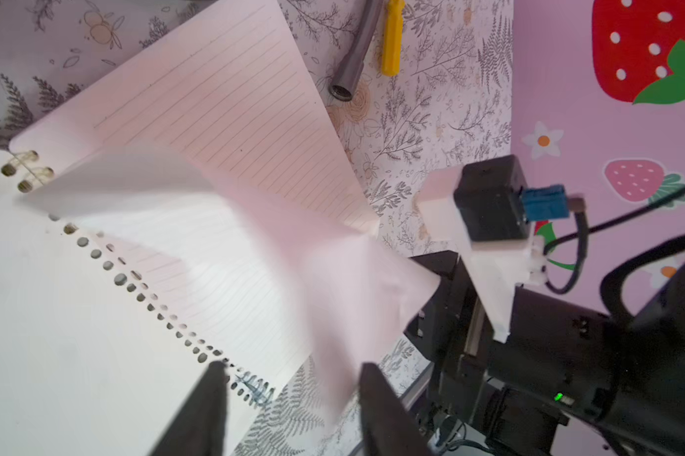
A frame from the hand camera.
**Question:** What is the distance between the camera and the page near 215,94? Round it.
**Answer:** 22 cm

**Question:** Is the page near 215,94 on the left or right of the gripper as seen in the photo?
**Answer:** left

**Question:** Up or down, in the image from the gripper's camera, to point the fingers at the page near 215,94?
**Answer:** up

